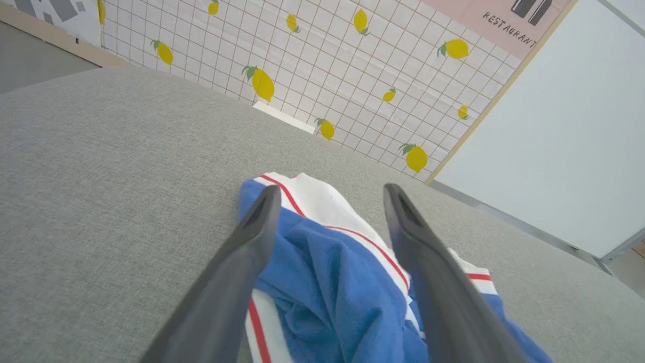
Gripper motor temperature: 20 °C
Estimate the true distance between the lemon-print wall at pixel (311, 50) and the point at pixel (509, 23). Roughly is fine. Tell me briefly.
Around 55 cm.

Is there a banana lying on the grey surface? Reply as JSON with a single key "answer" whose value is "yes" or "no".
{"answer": "no"}

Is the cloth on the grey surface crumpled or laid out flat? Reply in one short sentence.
The cloth is crumpled.

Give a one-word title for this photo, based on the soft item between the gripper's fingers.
Cloth

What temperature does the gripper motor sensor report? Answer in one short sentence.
The gripper motor temperature is 20 °C.

Of the lemon-print wall at pixel (311, 50) and the spot at pixel (229, 113), which lies nearer to the camera? Answer in a sentence.
The spot at pixel (229, 113) is in front.

Looking at this photo, what's the depth of the point at pixel (509, 23)? Roughly is fine. Answer in a sentence.
The camera is 66 cm from the point at pixel (509, 23).

